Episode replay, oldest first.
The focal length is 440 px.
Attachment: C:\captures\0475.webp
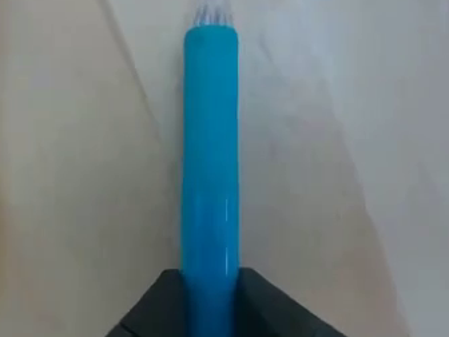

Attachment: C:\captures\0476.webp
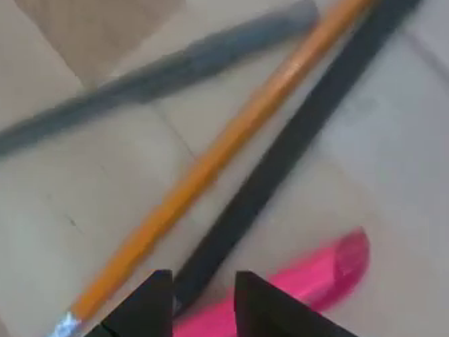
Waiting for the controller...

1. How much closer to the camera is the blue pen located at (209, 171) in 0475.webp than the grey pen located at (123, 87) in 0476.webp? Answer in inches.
2.1
